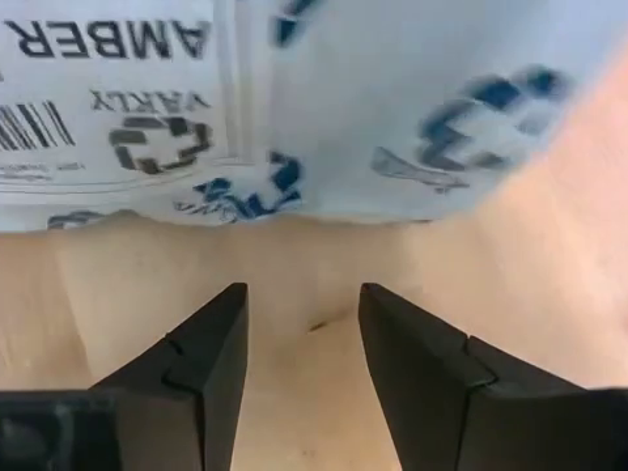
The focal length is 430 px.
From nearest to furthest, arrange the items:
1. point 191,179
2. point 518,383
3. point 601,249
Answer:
1. point 518,383
2. point 191,179
3. point 601,249

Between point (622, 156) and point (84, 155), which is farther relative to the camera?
point (622, 156)

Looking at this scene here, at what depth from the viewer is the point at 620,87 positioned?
0.456ft

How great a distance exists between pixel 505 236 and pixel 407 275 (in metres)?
0.030

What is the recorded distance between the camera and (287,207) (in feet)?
0.337

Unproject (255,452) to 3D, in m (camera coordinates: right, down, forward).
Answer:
(-0.015, 0.054, 0.105)

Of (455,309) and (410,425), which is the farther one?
(455,309)

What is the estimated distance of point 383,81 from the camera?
6.9 cm

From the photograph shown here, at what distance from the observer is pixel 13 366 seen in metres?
0.100

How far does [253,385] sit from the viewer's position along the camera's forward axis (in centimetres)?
10.9

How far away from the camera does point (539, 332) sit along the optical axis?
118 millimetres

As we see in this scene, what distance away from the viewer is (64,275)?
108mm

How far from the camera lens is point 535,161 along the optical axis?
0.428 feet

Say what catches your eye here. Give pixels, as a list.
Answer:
- packet [251, 119]

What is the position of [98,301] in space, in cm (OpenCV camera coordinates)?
(-5.7, 1.8, 10.8)

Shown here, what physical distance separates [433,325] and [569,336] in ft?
0.190

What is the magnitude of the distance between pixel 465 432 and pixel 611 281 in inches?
3.33

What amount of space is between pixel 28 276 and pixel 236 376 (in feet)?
0.221
